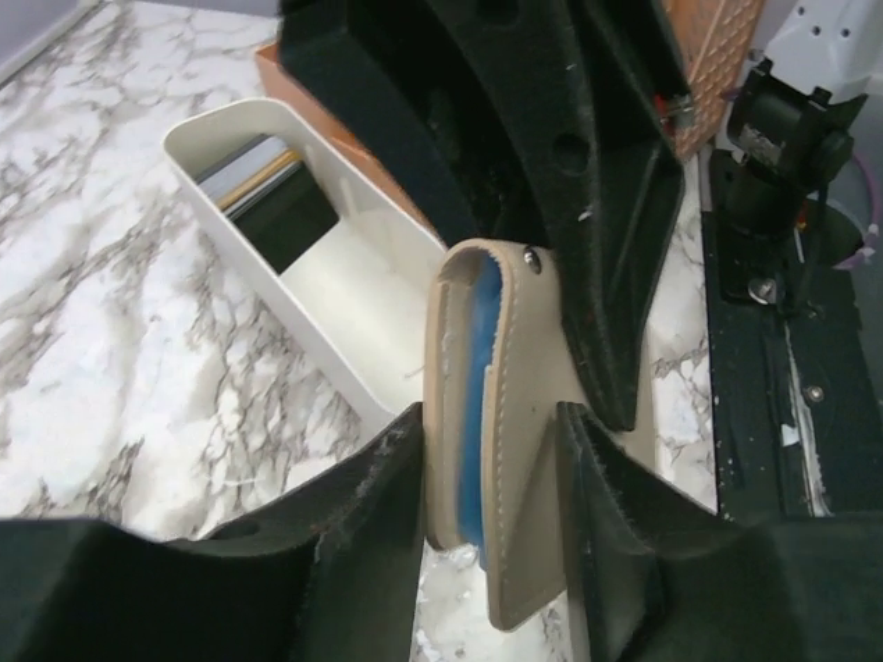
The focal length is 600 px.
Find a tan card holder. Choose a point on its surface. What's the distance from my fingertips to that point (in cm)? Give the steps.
Where the fingertips would meet: at (497, 417), depth: about 14.9 cm
Tan card holder: at (531, 381), depth: about 13.3 cm
Ahead = object depth - fingertip depth = 13.3 - 14.9 = -1.6 cm
Right of the fingertips: about 0.8 cm
Down from the fingertips: about -1.0 cm
Total distance = sqrt(ahead^2 + right^2 + down^2) = sqrt((-1.6)^2 + 0.8^2 + (-1.0)^2) = 2.0 cm
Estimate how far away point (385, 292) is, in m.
0.474
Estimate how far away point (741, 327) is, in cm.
48.0
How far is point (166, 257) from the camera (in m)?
0.481
